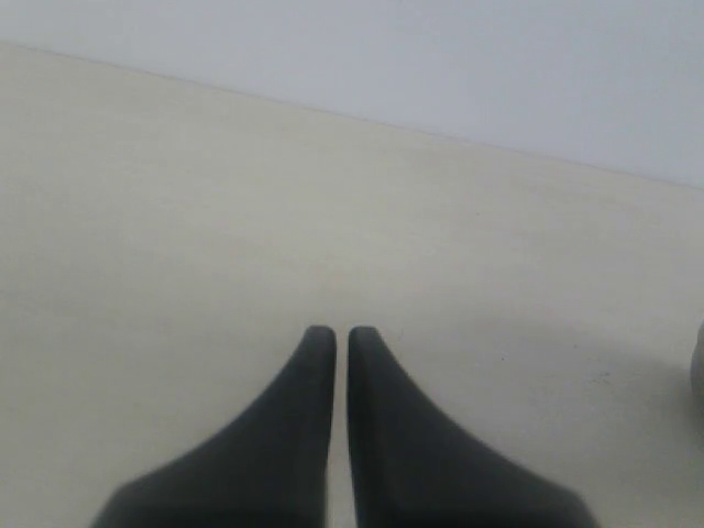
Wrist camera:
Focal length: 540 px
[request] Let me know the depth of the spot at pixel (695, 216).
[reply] 628 mm.
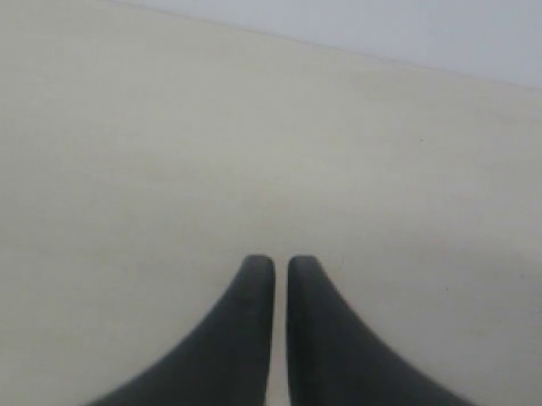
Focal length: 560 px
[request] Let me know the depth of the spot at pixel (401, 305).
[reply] 374 mm.
